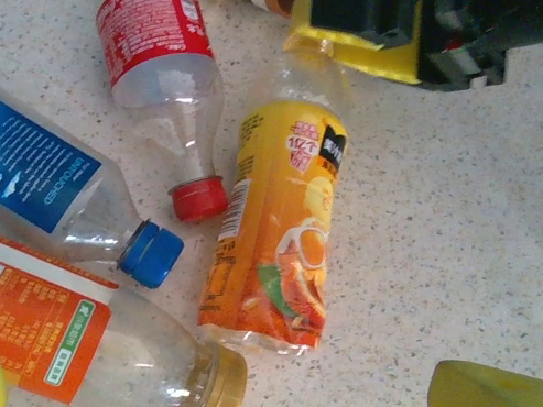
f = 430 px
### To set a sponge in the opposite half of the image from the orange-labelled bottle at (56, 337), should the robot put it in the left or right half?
right

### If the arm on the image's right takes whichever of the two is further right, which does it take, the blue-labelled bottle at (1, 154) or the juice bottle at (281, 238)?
the juice bottle

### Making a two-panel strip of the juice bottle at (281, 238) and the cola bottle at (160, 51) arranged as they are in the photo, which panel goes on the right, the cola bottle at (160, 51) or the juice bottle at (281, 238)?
the juice bottle

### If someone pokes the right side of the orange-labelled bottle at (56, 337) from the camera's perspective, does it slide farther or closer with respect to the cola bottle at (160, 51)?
farther

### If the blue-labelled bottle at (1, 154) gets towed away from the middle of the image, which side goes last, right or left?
right

